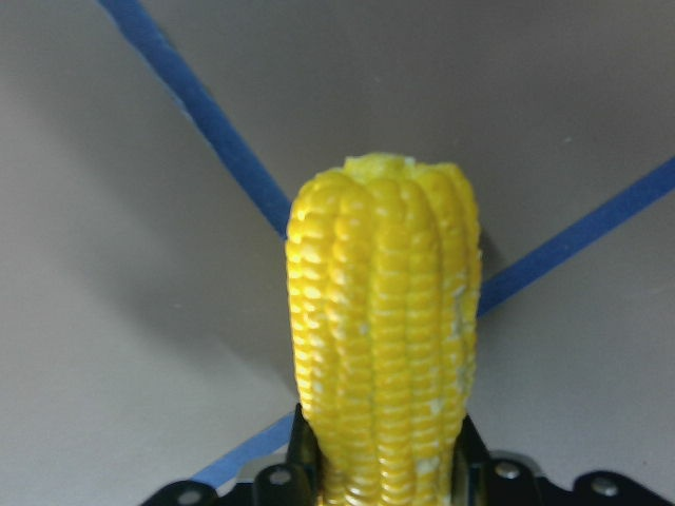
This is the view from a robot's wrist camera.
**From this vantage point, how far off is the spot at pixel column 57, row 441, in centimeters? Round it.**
~18cm

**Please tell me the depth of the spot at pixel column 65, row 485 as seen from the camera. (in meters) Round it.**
~0.18m

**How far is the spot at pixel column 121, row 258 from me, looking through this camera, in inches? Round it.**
~6in

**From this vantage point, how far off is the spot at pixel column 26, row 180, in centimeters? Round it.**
~15cm

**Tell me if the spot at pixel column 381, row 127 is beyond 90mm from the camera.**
Yes

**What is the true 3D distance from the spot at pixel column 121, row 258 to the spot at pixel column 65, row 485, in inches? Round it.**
~4in

